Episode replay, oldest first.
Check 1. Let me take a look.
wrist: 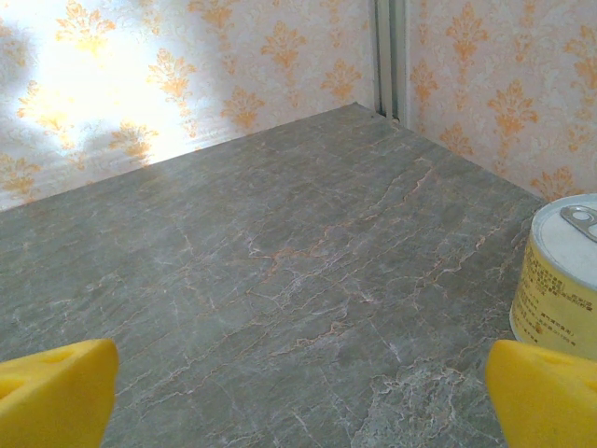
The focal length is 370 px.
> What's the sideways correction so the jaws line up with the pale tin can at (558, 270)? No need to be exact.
right: 108 millimeters
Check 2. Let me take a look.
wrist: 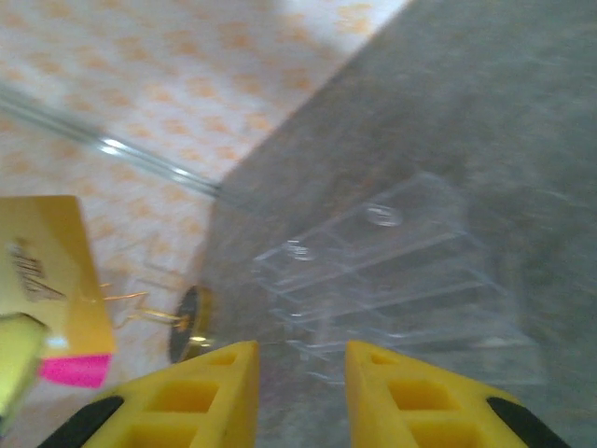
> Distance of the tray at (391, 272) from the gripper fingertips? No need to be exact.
190 millimeters
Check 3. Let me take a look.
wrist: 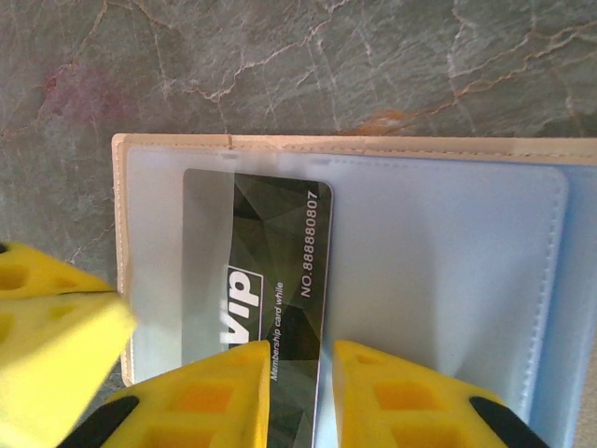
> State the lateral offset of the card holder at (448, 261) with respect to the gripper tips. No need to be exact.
right: 31 millimeters
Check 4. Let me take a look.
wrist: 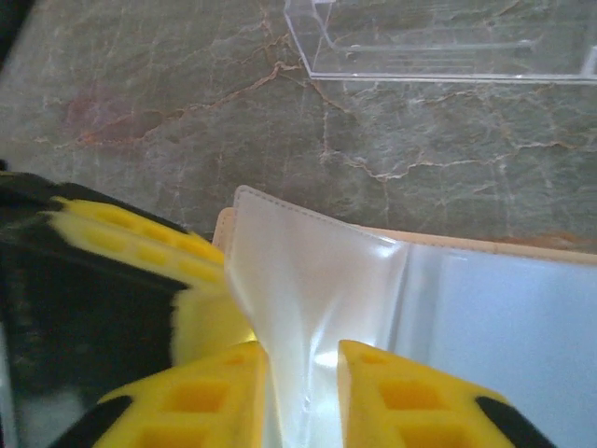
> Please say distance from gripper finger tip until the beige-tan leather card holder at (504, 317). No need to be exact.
60 millimeters
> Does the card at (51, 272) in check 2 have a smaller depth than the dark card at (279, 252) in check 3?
no
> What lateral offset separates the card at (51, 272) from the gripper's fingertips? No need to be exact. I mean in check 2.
left: 112 millimeters
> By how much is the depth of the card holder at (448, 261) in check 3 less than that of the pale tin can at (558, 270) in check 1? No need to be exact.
74 millimeters
